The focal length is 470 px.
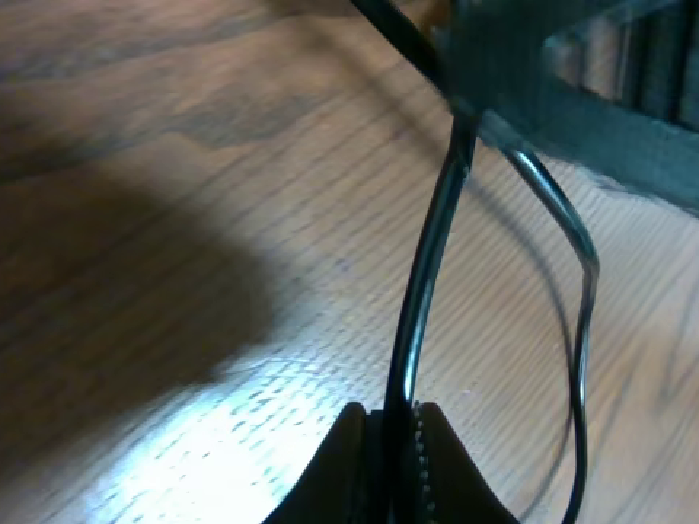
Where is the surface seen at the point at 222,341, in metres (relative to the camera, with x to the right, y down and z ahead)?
(-0.028, 0.018, 0.109)

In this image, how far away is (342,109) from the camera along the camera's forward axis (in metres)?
0.120

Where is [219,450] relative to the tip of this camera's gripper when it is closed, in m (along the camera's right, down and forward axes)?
(-0.037, 0.009, 0.016)

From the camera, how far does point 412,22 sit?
128 millimetres

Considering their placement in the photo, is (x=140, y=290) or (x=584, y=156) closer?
(x=584, y=156)

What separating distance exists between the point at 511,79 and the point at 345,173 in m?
0.065

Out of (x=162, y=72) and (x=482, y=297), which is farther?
(x=482, y=297)

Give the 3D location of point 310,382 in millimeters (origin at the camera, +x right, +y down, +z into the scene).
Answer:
(-10, 31, 123)

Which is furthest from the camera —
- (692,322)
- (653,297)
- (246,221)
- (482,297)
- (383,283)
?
(692,322)

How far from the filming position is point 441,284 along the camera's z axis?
0.144 meters

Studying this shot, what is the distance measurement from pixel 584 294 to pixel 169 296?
0.163m

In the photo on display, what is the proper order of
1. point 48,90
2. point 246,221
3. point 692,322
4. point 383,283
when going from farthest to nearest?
point 692,322, point 383,283, point 246,221, point 48,90

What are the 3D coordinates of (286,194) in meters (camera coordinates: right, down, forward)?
(-0.015, -0.016, 0.114)

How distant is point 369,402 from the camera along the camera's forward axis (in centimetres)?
13.3

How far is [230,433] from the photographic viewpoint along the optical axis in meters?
0.112

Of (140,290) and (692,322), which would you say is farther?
(692,322)

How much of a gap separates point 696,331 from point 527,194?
0.189 m

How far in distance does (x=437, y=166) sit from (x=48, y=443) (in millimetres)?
113

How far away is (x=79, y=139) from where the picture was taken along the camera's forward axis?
9.1 cm

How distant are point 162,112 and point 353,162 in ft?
0.151

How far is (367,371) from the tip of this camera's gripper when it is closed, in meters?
0.037

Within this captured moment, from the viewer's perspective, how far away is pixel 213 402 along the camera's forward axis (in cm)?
10.9

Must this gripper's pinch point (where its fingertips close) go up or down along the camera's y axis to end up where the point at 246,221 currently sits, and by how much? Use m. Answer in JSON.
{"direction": "up", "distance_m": 0.043}

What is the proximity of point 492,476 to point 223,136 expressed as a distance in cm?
14.7

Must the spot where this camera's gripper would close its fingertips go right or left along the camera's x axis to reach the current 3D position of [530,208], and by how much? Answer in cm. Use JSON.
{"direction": "right", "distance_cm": 5.8}

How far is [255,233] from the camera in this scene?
0.111m

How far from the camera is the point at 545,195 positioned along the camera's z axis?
0.169m
